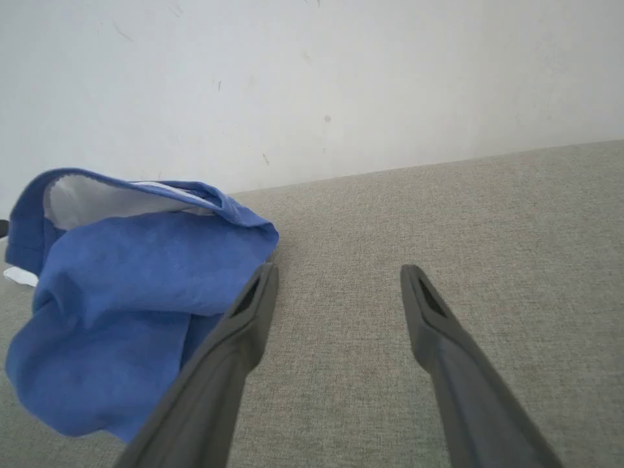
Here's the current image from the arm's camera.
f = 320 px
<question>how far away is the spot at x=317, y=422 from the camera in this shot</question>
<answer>16.0 centimetres</answer>
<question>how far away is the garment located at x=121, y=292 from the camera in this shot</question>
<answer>17.8 centimetres</answer>
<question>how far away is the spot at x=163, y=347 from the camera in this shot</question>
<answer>19.1 centimetres</answer>
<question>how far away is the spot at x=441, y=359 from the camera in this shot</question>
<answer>7.4 centimetres</answer>
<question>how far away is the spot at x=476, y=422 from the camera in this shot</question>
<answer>5.9 centimetres</answer>
